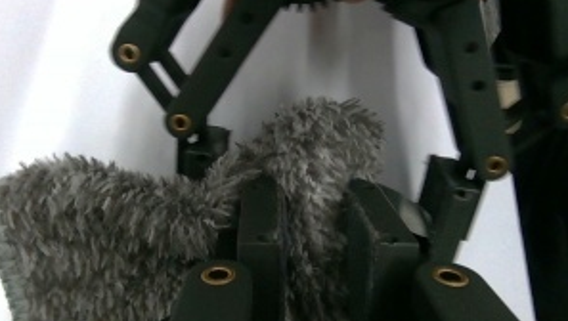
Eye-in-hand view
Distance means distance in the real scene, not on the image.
Operator: How much is the distance from point (291, 2) to point (287, 69)?
Robot: The straight-line distance between point (291, 2) and point (287, 69) is 7.2cm.
Operator: Does point (127, 207) appear deeper in the image than point (291, 2)? True or false?
Robot: false
Operator: How much farther off is point (129, 167) than point (92, 251)?
Robot: From the viewpoint, point (129, 167) is farther than point (92, 251) by approximately 7.2cm.
Operator: Which of point (287, 69) and point (222, 171) is at the greater distance from the camera?
Robot: Between point (287, 69) and point (222, 171), the more distant from the lens is point (287, 69).
